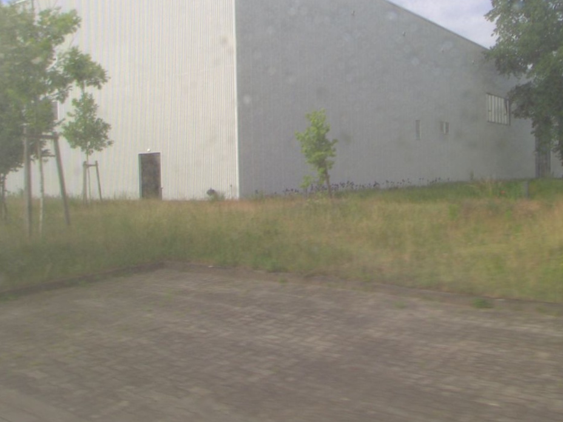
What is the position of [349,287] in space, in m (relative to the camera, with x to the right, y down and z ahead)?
(0.86, 0.92, 7.48)

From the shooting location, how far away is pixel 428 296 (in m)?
6.82

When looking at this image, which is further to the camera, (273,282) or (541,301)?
(273,282)

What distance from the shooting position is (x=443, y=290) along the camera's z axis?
22.6 feet

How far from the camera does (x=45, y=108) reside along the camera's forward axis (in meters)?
10.4

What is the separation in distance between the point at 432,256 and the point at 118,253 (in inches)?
194

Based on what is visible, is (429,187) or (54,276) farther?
(429,187)

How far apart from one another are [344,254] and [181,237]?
304 cm

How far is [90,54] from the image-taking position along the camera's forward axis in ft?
33.4

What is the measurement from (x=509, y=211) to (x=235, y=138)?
68.8ft

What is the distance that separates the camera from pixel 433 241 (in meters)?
9.80

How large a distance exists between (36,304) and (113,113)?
33.1 m

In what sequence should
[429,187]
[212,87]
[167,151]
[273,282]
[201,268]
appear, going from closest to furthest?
[273,282] < [201,268] < [212,87] < [167,151] < [429,187]

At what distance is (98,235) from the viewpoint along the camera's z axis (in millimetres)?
9705

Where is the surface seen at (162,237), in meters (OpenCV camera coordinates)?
(-2.16, 0.46, 10.93)

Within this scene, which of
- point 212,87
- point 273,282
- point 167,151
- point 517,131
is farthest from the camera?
point 517,131

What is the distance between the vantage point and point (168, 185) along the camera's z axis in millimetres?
35863

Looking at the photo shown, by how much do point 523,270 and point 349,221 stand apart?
231 inches

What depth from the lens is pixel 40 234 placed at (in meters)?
9.47

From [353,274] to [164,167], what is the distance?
29510 mm

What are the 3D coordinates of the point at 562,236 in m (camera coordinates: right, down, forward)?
(4.98, 0.44, 10.43)

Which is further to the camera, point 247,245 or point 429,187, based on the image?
point 429,187

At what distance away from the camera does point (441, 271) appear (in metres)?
7.86
